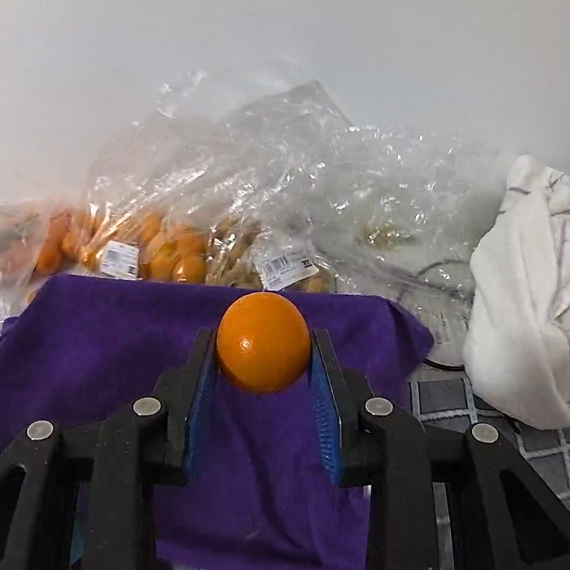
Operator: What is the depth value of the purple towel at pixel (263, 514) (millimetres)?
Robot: 170 millimetres.
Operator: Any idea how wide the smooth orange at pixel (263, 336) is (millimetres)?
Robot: 29 millimetres.
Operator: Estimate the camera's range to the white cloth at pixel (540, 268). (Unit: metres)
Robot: 0.20 metres.
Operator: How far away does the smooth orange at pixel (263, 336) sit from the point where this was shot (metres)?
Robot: 0.10 metres.
